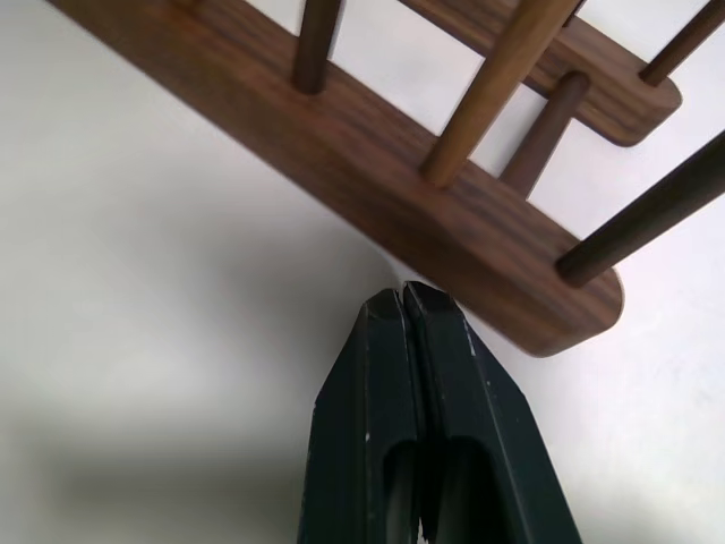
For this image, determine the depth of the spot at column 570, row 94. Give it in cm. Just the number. 15.8
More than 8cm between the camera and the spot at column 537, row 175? Yes
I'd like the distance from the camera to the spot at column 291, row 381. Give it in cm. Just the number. 9.5
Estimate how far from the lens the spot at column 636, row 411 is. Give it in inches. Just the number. 4.4
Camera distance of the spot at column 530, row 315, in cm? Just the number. 10.2
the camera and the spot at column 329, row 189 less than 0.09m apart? No
